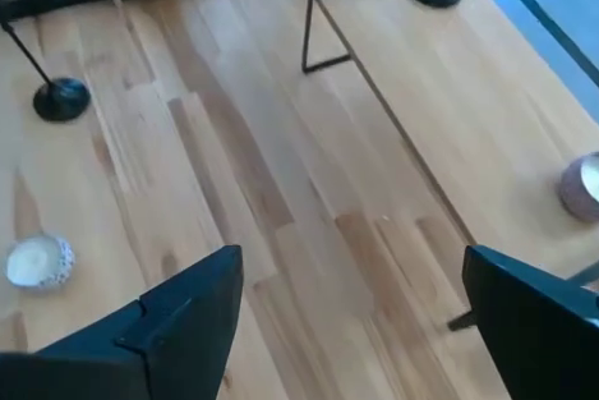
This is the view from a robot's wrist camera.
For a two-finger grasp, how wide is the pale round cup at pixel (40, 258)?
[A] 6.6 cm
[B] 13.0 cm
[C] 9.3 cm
A
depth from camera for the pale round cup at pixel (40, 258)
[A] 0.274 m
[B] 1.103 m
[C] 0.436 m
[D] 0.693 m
C
